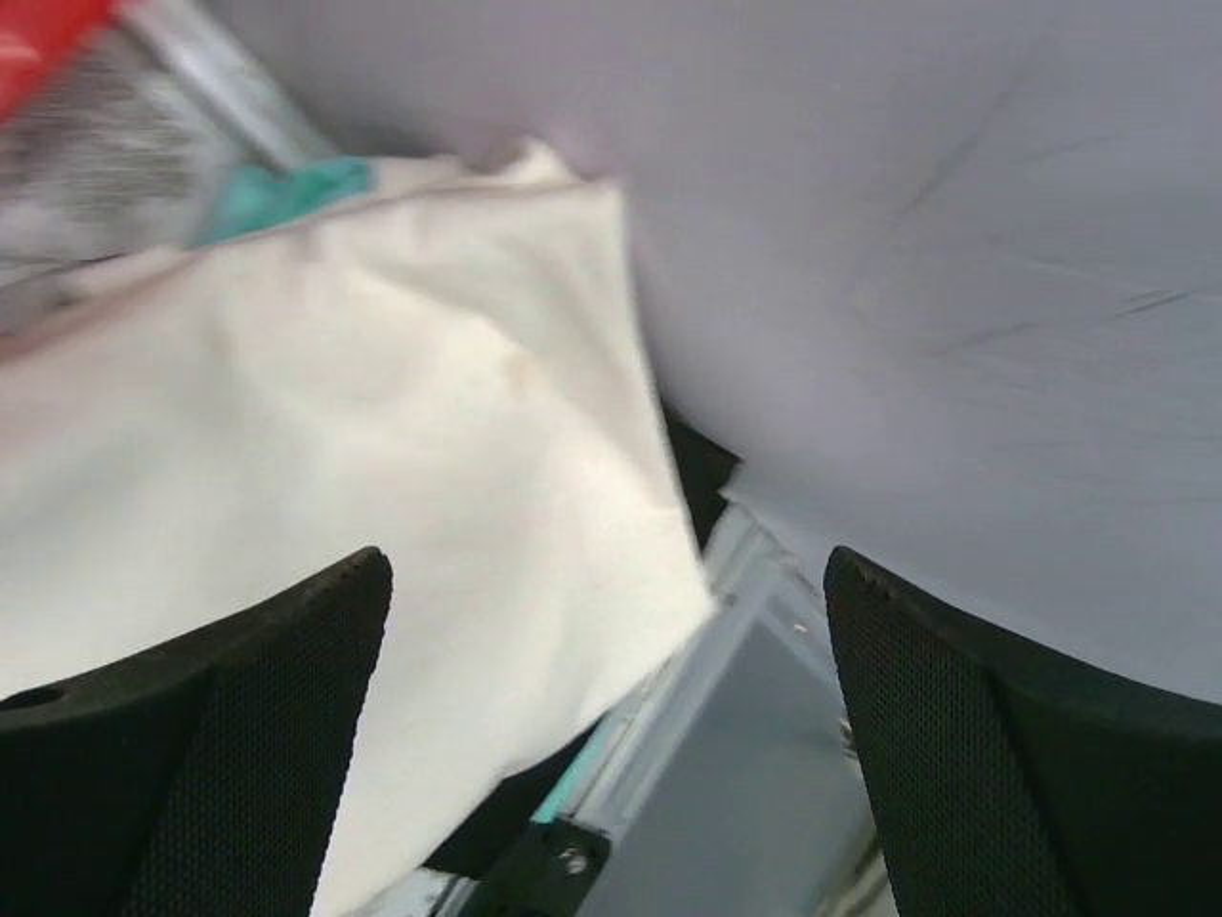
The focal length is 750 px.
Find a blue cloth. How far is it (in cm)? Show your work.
Position in the image: (256, 199)
Edges: (213, 208), (369, 164)
Apparent span = sqrt((369 - 213)^2 + (208 - 164)^2) = 162 px
Physical span: about 5.1 cm
Distance = focal length * physical span / apparent span = 750 * 5.1 / 162 = 23.6 cm
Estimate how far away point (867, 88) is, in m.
0.141
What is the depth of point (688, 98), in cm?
17.0
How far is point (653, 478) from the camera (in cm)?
29.4
